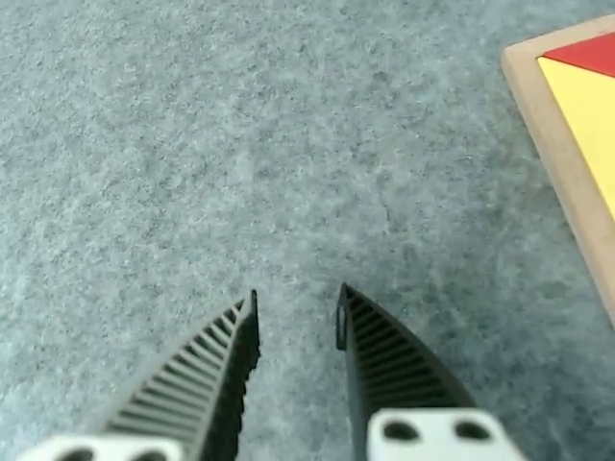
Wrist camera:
Given pixel <13, 35> and pixel <392, 382>, the farther one from the lens is pixel <13, 35>.
The estimated depth of pixel <50, 182> from the camera is 23.6 centimetres.
Pixel <204, 115> is at a depth of 22.5 centimetres.
Looking at pixel <47, 144> and pixel <185, 223>, what sits nearer the lens is pixel <185, 223>.
The vector from pixel <185, 223> to pixel <392, 382> has a length of 13.9 centimetres.
